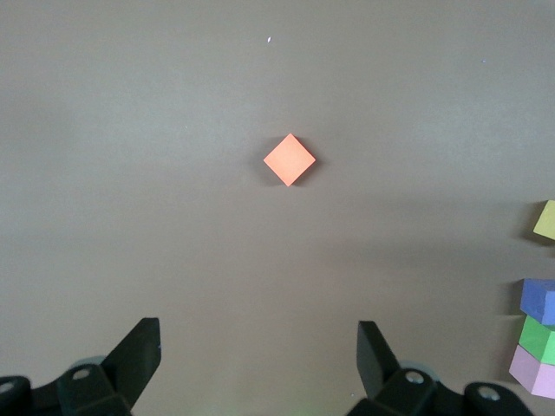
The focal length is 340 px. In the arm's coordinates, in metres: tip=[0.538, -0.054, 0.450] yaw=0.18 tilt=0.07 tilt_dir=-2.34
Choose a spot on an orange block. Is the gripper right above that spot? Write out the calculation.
Orange block: pixel (290, 159)
Going straight down, the gripper lands at: (288, 214)
Gap right in the image ≈ 0.006 m
Gap up in the image ≈ 0.096 m
Image right, in the arm's axes = (cos(yaw), sin(yaw)) = (cos(0.18), sin(0.18)) = (0.984, 0.179)
Image up, in the arm's axes = (-sin(yaw), cos(yaw)) = (-0.179, 0.984)
Move = gap right × image right + gap up × image up = 0.006 × (0.984, 0.179) + 0.096 × (-0.179, 0.984) = (-0.011, 0.096) m
Target = tip + move = (0.538, -0.054) + (-0.011, 0.096) = (0.527, 0.042) m
Length of the move = √((-0.011)² + 0.096²) = 0.097 m
Lined up (within 0.02 m)? 0.097 ≥ 0.02, so no
